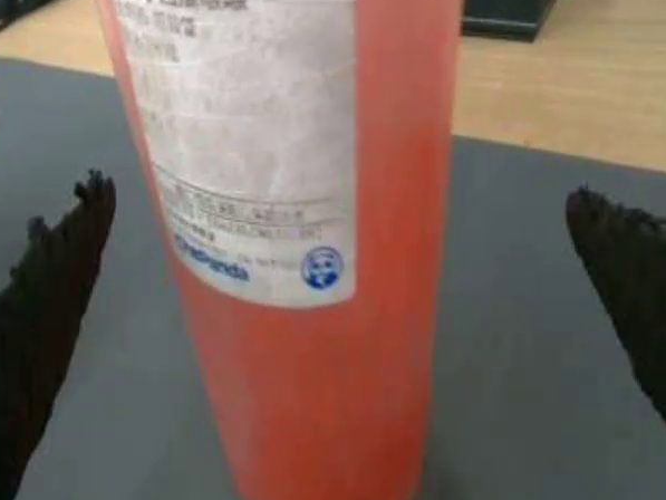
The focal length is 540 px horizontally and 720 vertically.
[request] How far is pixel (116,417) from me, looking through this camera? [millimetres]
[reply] 178
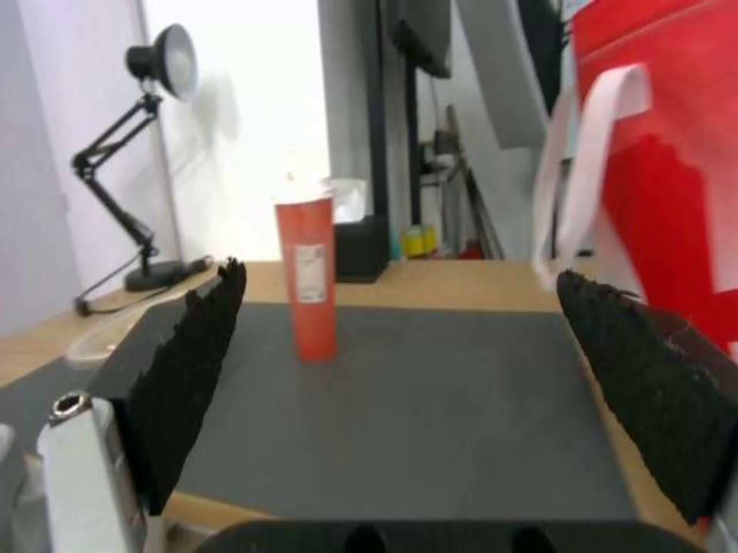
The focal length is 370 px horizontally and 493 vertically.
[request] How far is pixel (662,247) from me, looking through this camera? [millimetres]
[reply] 229
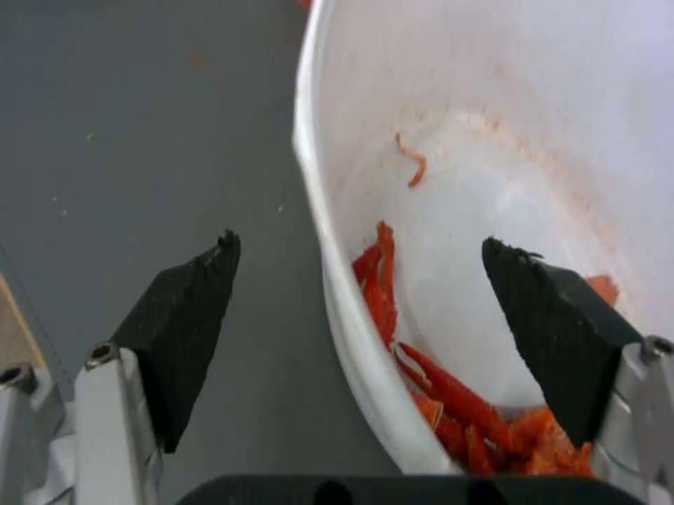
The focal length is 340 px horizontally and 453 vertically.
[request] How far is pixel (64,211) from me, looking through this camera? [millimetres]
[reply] 167
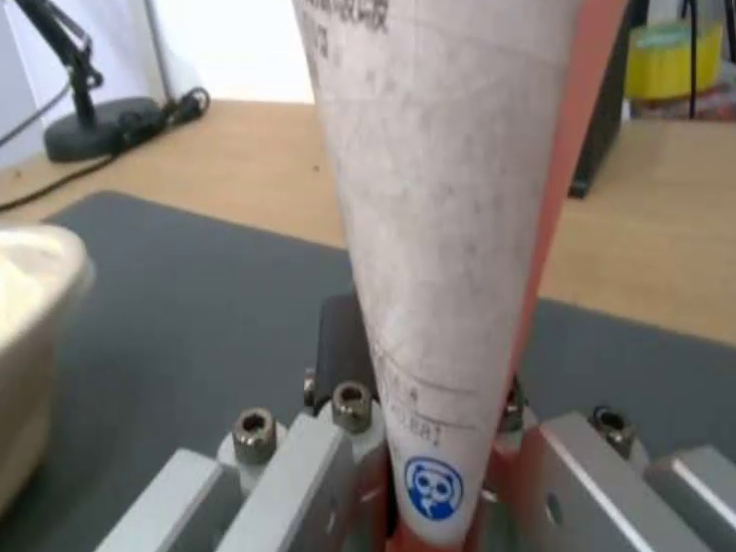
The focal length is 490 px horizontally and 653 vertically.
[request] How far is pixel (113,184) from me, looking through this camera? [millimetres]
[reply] 496
